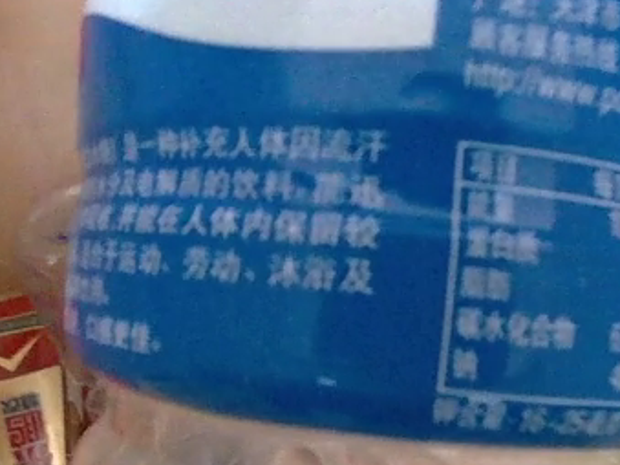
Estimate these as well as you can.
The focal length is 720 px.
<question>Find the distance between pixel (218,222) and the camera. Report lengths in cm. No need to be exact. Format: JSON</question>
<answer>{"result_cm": 6}</answer>
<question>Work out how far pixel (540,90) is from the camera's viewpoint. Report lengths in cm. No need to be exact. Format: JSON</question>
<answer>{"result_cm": 6}</answer>
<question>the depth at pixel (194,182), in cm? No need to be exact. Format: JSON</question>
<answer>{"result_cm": 6}</answer>
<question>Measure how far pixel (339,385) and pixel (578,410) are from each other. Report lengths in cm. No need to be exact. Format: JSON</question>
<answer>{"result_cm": 2}</answer>
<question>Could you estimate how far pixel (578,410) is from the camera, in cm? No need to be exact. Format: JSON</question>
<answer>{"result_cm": 6}</answer>
